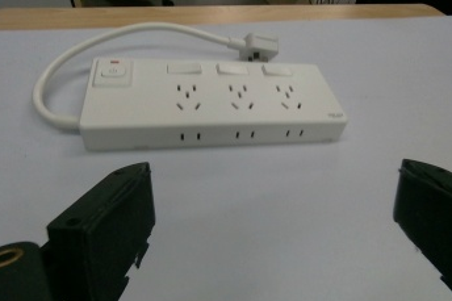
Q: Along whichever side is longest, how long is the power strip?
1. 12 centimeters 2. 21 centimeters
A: 2
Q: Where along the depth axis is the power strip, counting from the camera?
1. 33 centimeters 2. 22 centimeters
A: 2
